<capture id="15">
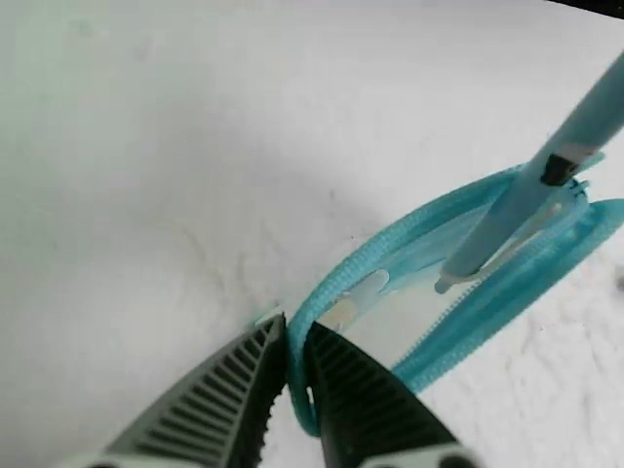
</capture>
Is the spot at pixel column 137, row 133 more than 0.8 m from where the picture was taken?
no
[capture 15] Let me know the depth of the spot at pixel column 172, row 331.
about 0.303 m
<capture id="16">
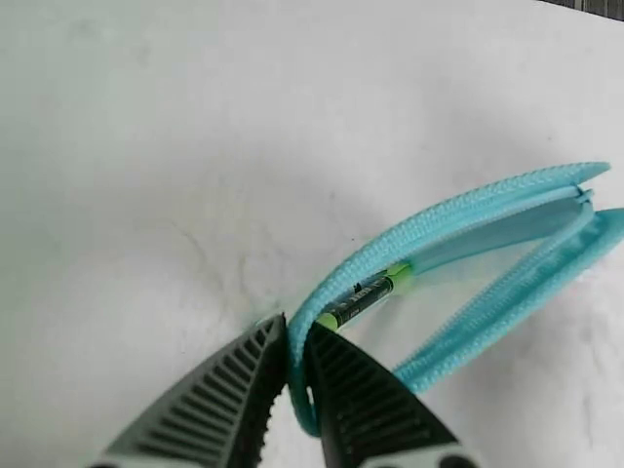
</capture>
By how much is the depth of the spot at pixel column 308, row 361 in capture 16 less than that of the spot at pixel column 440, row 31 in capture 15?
0.241 m
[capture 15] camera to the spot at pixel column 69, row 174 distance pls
about 0.327 m
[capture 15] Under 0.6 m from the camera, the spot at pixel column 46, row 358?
yes
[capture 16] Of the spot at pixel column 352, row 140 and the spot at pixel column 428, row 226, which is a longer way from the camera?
the spot at pixel column 352, row 140
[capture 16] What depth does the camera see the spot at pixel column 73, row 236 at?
about 0.317 m
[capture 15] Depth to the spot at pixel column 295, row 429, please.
about 0.275 m
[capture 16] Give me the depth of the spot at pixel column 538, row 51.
about 0.357 m
